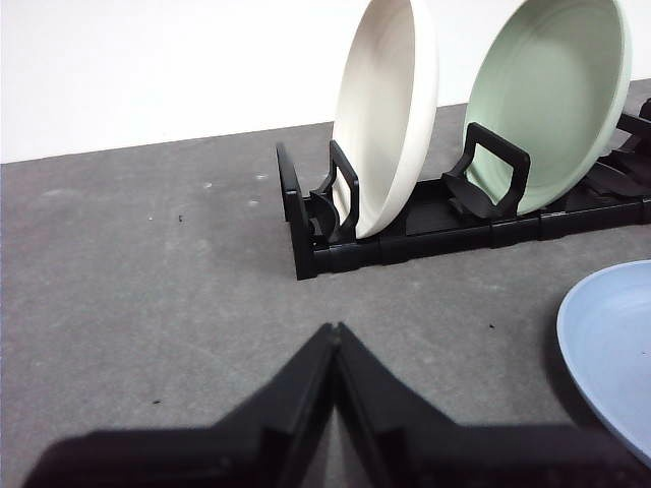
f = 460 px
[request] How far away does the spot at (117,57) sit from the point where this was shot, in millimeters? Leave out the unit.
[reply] 646
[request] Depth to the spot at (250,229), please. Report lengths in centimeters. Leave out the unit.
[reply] 45.2
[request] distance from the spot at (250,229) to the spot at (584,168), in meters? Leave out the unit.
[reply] 0.290
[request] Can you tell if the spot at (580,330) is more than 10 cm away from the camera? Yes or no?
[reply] Yes
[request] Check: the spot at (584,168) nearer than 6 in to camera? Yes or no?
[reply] No
